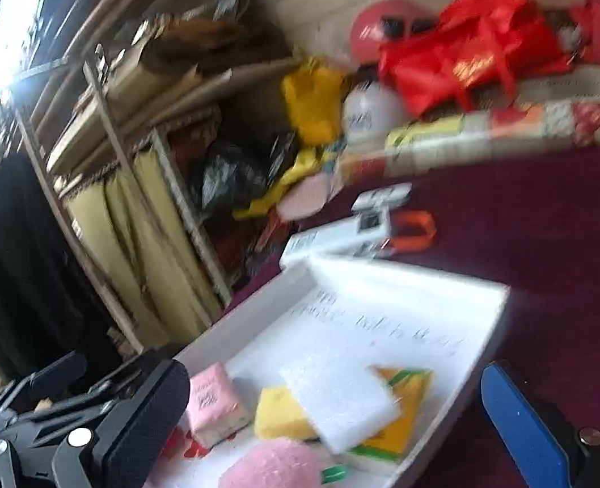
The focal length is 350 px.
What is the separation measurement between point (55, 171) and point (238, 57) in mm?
952

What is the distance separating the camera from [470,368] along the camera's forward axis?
7.35 inches

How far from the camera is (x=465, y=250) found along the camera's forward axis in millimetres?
361

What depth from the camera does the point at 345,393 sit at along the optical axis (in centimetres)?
20.1

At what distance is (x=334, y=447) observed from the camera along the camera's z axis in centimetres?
17.8

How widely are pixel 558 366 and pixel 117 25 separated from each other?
1.81m

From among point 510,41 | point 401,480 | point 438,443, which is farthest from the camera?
point 510,41

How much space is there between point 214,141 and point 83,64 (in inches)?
19.79

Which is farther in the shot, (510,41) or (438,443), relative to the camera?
(510,41)

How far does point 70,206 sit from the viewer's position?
154.9 cm

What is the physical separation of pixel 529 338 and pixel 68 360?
35.6 centimetres

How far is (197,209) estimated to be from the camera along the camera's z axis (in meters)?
1.08

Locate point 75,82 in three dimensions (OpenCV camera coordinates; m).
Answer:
(-1.077, -0.763, 1.269)

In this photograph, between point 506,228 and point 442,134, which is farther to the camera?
point 442,134

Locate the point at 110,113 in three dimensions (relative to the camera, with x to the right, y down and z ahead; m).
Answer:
(-0.495, -0.338, 0.763)

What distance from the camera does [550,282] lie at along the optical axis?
0.26m

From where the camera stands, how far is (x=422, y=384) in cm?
20.3

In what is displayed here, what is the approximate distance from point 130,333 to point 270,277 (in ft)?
1.74

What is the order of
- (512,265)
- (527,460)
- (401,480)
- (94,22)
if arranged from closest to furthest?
(527,460), (401,480), (512,265), (94,22)

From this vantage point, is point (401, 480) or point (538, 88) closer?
point (401, 480)

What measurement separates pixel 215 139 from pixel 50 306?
0.73 m

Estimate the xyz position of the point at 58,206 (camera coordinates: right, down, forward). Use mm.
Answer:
(-564, -93, 667)

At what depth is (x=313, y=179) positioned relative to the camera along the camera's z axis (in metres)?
0.95
